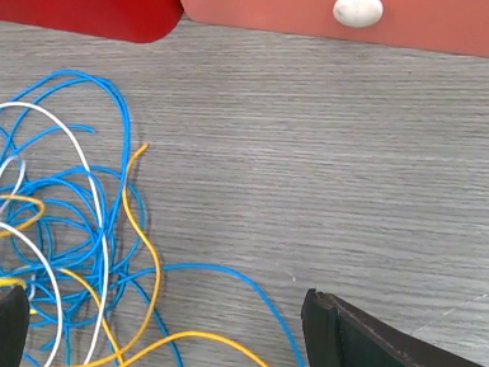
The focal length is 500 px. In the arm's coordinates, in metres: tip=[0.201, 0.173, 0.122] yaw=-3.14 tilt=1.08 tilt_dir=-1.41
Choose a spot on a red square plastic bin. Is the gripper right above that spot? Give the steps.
Red square plastic bin: at (126, 3)
Spot straight below the gripper: (230, 321)
Gap right in the image ≈ -0.043 m
Gap up in the image ≈ 0.158 m
Image right, in the arm's axes = (cos(yaw), sin(yaw)) = (cos(-3.14), sin(-3.14)) = (-1.000, -0.002)
Image up, in the arm's axes = (-sin(yaw), cos(yaw)) = (0.002, -1.000)
Move = gap right × image right + gap up × image up = -0.043 × (-1.000, -0.002) + 0.158 × (0.002, -1.000) = (0.043, -0.158) m
Goal = tip + move = (0.201, 0.173) + (0.043, -0.158) = (0.244, 0.015) m
Distance to move = √(0.043² + (-0.158)²) = 0.164 m
Lined up (within 0.02 m)? 0.164 ≥ 0.02, so no
